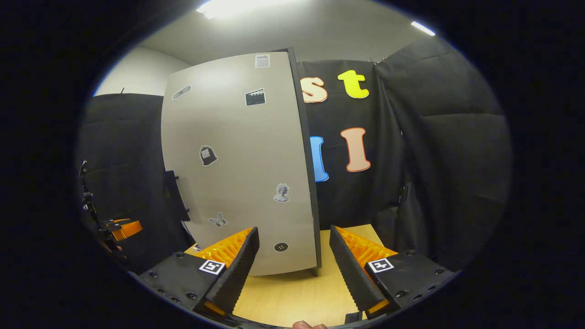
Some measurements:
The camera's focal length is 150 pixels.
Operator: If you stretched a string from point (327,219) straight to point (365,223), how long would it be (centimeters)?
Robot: 31.6 cm.
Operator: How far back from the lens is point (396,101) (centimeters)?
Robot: 67.0 cm.
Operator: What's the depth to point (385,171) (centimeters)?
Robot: 83.7 cm.
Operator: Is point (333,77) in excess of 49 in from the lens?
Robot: No.
